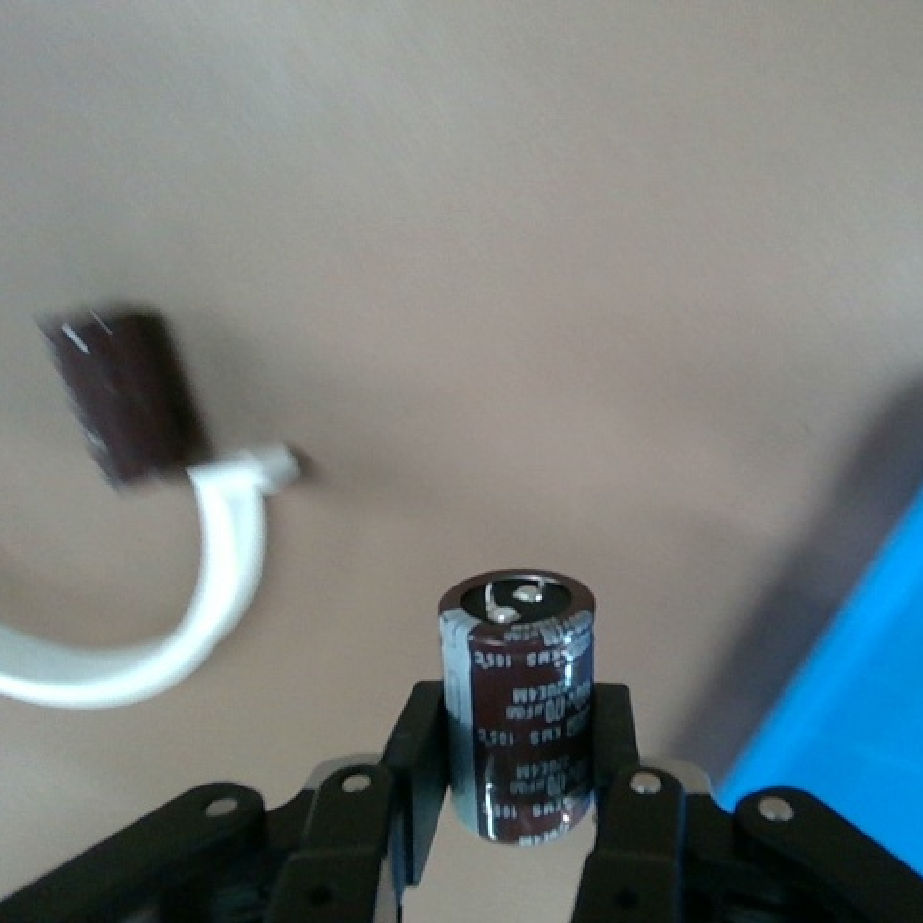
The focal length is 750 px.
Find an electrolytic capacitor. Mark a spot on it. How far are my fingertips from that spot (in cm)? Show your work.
Where the fingertips would meet: at (518, 751), depth ≈ 16.4 cm
Electrolytic capacitor: at (520, 702), depth ≈ 13.7 cm
Forward = object depth - fingertip depth = 13.7 - 16.4 = -2.7 cm
Right of the fingertips ≈ 0.2 cm
Down from the fingertips ≈ -1.9 cm
Distance = sqrt(forward^2 + right^2 + down^2) = sqrt((-2.7)^2 + 0.2^2 + (-1.9)^2) = 3.3 cm
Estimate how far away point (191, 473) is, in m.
0.28
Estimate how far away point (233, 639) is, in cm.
31.2
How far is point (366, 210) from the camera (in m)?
0.25
